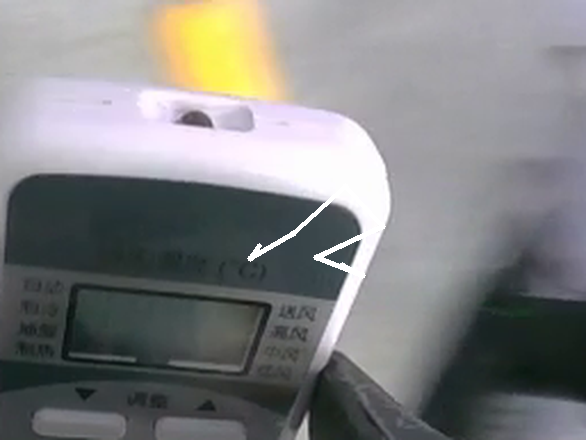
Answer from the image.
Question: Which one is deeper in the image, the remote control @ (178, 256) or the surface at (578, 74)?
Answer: surface at (578, 74)

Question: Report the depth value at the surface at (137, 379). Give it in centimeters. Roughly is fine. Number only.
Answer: 13

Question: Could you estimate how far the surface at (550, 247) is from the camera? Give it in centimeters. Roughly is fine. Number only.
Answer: 79

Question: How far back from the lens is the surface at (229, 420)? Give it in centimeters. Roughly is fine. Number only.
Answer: 14

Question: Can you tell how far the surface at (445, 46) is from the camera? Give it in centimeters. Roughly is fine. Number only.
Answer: 62

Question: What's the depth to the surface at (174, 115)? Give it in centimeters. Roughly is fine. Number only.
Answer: 11

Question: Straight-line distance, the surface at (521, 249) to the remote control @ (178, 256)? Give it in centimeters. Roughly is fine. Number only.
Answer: 65

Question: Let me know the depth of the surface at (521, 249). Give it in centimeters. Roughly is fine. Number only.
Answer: 73

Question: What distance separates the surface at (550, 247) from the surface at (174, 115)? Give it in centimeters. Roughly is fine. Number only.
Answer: 72

